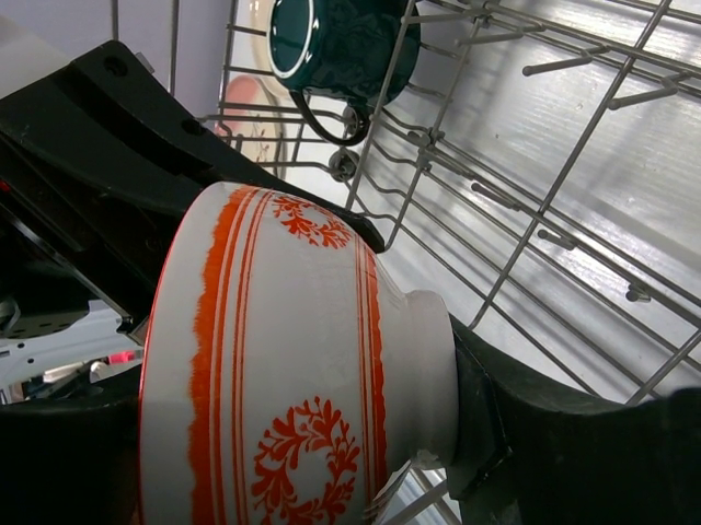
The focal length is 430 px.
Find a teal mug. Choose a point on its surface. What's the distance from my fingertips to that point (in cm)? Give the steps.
Where the fingertips would meet: at (343, 313), depth ≈ 14.9 cm
Teal mug: at (340, 44), depth ≈ 28.4 cm
Forward = object depth - fingertip depth = 28.4 - 14.9 = 13.5 cm
Right of the fingertips ≈ -0.7 cm
Down from the fingertips ≈ -16.2 cm
Straight-line distance = √(forward² + right² + down²) = √(13.5² + (-0.7)² + (-16.2)²) = 21.1 cm
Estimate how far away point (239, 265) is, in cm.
9.4
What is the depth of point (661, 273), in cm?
26.0
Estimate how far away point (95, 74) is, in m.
0.144
